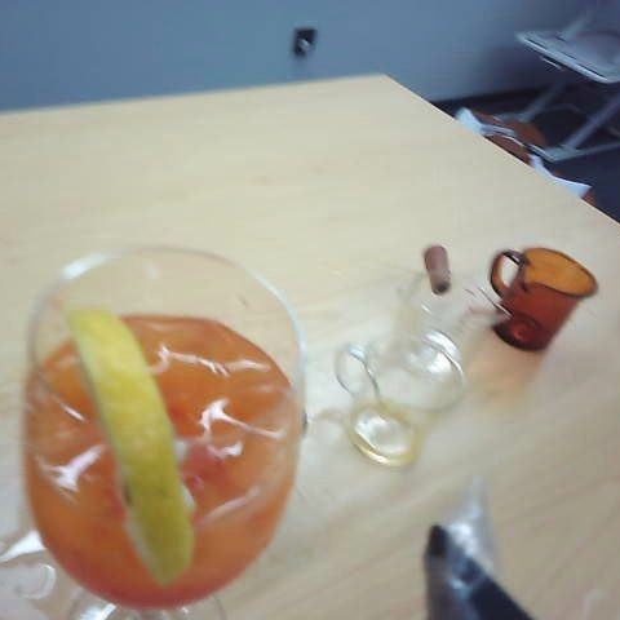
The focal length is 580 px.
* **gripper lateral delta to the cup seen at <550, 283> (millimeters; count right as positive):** +226
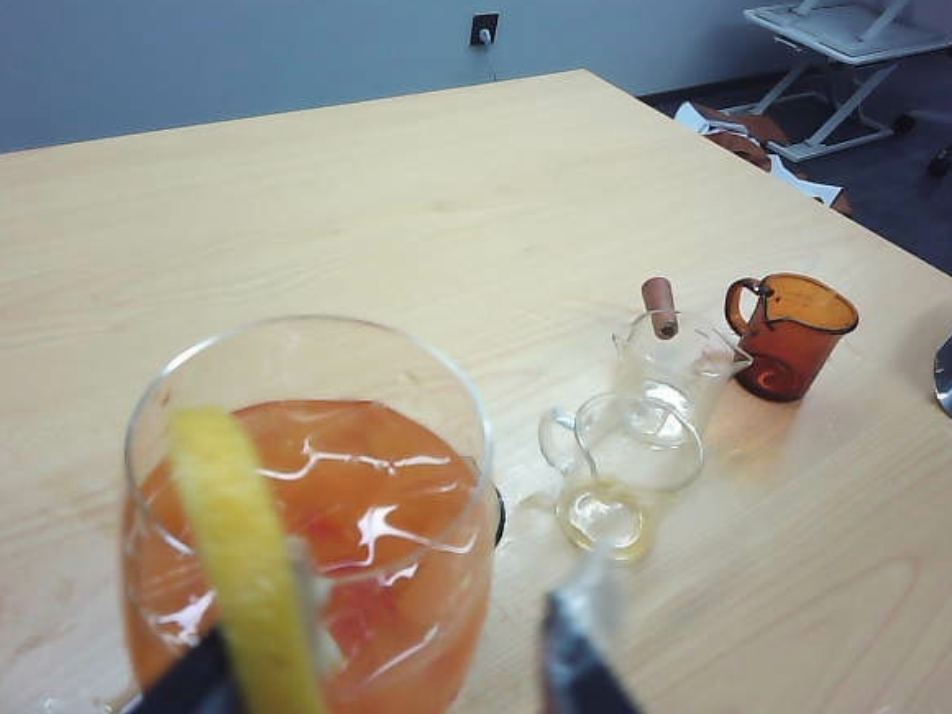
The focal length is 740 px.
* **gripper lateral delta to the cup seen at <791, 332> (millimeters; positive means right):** +194
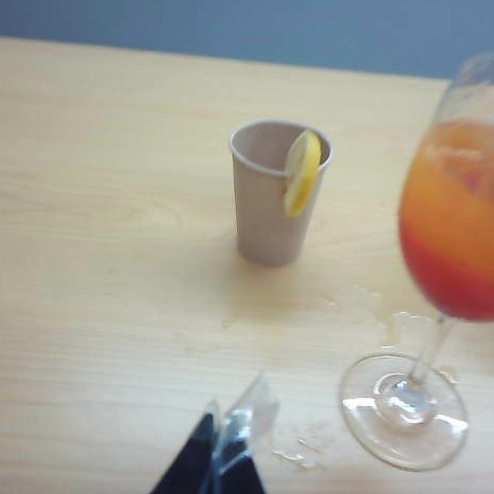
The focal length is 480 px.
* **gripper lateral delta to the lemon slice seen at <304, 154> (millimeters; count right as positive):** +30
